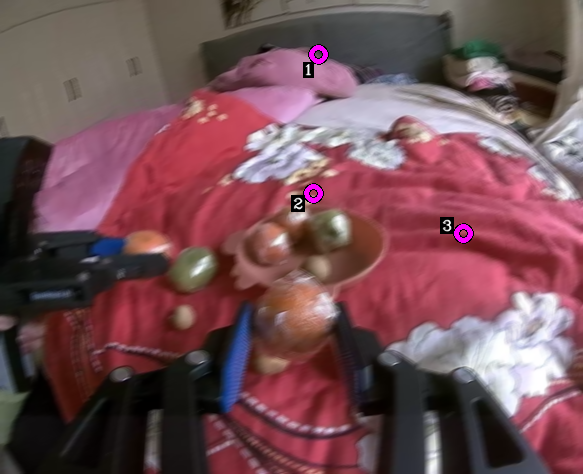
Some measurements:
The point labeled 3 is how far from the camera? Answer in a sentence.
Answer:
Seen from the camera, the point labeled 3 lies at a depth of 22.0 centimeters.
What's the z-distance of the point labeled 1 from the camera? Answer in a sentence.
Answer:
The z-distance from the camera to the point labeled 1 is 161.8 centimeters.
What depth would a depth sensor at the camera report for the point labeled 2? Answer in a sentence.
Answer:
In this image, the depth of the point labeled 2 is roughly 34.4 centimeters.
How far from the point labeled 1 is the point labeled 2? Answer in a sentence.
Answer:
The vector from the point labeled 2 to the point labeled 1 has a length of 186.5 centimeters.
